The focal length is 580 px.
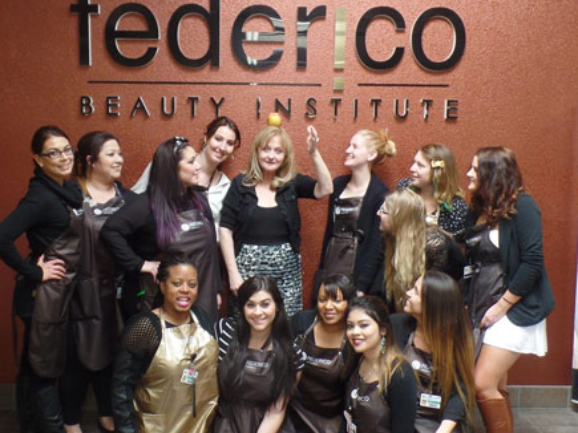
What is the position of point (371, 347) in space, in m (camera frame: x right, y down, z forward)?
(0.34, 0.55, 2.45)

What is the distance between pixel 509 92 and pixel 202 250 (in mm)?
2022

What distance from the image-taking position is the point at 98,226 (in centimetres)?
281

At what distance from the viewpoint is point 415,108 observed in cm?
343

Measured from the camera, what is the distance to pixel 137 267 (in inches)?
110

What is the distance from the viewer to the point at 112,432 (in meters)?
3.14

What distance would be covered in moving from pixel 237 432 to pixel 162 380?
431 millimetres

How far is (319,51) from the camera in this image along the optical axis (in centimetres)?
335

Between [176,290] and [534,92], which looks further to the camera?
[534,92]

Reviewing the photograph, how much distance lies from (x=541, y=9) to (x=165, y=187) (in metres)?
2.39

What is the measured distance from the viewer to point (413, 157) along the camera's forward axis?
3486mm

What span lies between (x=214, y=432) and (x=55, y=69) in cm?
219

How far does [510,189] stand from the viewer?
108 inches

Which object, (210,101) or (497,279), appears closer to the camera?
(497,279)

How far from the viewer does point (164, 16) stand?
129 inches

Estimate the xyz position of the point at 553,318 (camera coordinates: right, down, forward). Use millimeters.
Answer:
(1640, 632, 3669)

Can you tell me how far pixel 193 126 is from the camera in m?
3.37

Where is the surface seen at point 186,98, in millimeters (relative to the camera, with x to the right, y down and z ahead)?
(-602, -690, 3343)

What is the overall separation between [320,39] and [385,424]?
2117 mm

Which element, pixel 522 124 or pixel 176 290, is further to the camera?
pixel 522 124

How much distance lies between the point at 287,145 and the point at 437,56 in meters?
1.08
